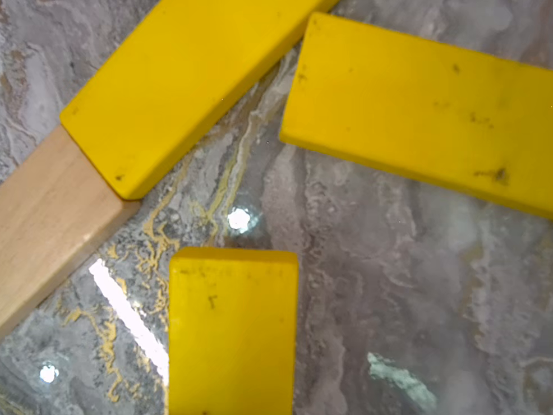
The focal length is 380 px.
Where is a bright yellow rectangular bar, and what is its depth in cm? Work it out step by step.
Pixel: (230, 288)
Edges: (168, 410), (291, 411)
Apparent size = √((291 − 168)² + (411 − 410)²) = 123 px
Physical size ≈ 2.9 cm
Distance from the camera = focal length × physical size / apparent size = 380 × 2.9 / 123 = 9.0 cm
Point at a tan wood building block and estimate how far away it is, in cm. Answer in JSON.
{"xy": [54, 209], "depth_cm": 10.9}
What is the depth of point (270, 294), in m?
0.085
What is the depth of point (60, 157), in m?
0.107
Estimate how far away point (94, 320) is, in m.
0.125
